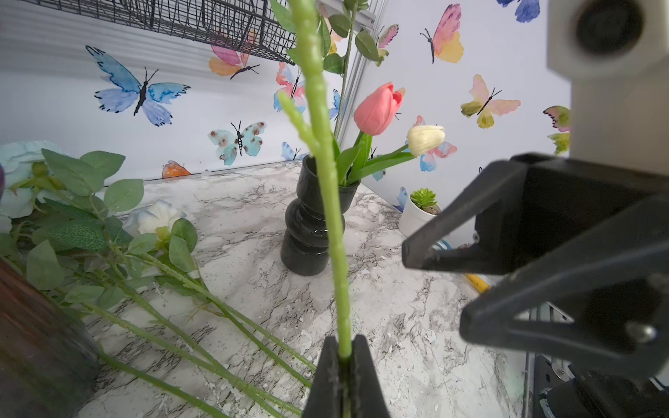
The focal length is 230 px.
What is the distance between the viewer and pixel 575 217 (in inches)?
4.14

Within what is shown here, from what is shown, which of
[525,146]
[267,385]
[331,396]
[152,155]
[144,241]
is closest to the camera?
[331,396]

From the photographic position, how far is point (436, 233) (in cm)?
11.6

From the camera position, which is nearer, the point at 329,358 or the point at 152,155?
the point at 329,358

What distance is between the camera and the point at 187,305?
0.316 meters

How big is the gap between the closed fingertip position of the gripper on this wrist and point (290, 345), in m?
0.263

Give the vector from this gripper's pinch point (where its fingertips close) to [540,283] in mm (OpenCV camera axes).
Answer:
(69, -28, -15)

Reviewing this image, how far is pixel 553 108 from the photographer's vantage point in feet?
1.671

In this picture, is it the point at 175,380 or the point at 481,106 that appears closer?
the point at 175,380

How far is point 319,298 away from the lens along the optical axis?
1.285ft

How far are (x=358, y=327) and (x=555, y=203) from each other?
32.5 cm

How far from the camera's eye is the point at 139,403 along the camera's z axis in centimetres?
23.2

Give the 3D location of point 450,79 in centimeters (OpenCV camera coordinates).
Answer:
(29.6, -33.1, 61.8)

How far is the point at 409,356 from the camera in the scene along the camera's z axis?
0.368 m

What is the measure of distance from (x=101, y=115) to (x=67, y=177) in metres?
0.227

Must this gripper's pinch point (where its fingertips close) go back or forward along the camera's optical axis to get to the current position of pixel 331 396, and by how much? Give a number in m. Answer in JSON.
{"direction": "back", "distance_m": 0.031}

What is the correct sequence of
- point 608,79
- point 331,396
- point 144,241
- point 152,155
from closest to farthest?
point 331,396
point 608,79
point 144,241
point 152,155

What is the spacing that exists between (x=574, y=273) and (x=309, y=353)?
0.315 m

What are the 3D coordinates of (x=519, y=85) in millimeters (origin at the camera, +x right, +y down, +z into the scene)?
(416, -273, 535)

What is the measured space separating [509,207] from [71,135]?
58.8 centimetres

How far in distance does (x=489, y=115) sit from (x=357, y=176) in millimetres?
462

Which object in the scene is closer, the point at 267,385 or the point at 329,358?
the point at 329,358

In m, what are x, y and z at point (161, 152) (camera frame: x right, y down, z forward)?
(-0.362, -0.117, 0.481)

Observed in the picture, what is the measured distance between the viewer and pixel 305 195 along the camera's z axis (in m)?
0.336

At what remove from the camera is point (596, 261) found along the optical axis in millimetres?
77

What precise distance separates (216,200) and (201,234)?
0.098 meters

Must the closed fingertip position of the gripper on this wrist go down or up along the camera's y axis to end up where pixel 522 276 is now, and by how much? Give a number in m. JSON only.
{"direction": "up", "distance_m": 0.029}
